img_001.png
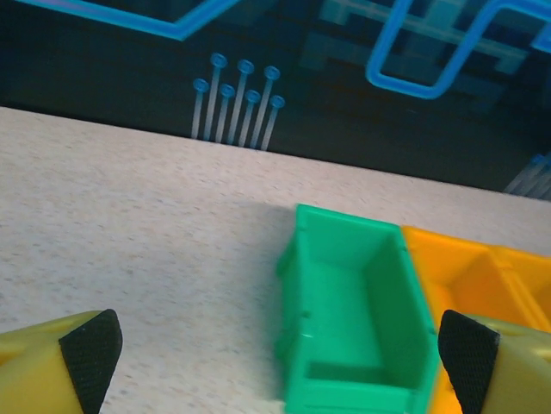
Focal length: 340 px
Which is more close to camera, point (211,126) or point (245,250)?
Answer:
point (245,250)
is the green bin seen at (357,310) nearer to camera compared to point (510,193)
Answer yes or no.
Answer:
yes
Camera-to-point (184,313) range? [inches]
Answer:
about 12.4 in
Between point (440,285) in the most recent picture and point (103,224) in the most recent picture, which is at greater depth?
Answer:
point (440,285) in the most recent picture
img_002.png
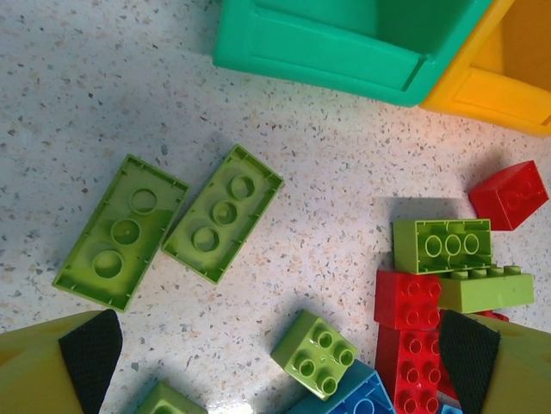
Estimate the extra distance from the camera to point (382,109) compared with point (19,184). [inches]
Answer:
about 2.9 in
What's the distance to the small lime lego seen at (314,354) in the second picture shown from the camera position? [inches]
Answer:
about 6.7 in
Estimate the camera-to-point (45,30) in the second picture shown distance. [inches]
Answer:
about 6.0 in
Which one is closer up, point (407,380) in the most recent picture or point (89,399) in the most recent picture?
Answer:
point (89,399) in the most recent picture
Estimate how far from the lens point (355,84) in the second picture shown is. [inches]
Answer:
about 6.9 in
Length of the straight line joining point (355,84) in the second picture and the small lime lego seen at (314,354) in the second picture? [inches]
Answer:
about 5.6 in
